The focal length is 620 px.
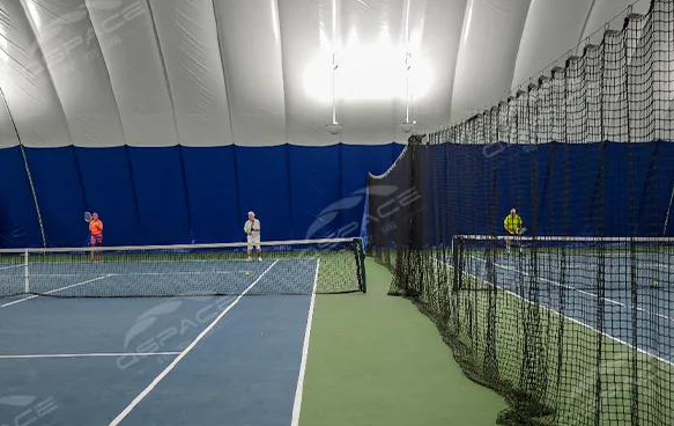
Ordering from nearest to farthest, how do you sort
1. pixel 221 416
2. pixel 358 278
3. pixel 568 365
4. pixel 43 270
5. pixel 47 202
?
pixel 221 416
pixel 568 365
pixel 358 278
pixel 43 270
pixel 47 202

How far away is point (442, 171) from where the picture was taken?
37.0 ft

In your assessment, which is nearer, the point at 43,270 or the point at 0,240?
the point at 43,270

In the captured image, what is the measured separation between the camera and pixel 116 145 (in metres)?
22.7

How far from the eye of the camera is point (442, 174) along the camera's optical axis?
1142 centimetres

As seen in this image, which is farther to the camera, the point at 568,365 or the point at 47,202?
the point at 47,202

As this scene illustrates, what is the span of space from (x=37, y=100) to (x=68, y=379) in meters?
17.6

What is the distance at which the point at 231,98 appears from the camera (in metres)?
21.5

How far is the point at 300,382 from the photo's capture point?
6.41 m

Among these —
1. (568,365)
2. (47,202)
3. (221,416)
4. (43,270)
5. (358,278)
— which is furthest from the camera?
(47,202)

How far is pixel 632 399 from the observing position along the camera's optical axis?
4.26m

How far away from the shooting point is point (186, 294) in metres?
12.8

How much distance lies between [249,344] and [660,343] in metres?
5.31

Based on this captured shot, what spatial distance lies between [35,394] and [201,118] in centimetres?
1650

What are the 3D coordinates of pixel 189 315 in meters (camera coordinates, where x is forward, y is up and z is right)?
(10.43, -1.73, -2.49)

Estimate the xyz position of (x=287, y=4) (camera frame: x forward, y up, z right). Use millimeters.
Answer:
(19171, 6482, -1540)

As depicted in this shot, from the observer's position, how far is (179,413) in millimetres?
5551

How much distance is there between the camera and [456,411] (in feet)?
17.9

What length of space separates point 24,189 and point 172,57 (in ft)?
27.5

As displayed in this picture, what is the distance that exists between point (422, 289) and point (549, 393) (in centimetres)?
577

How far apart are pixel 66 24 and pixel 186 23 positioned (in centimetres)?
378

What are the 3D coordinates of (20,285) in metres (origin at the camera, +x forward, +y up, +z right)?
(15.34, -1.79, -7.83)

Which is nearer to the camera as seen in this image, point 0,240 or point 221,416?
point 221,416
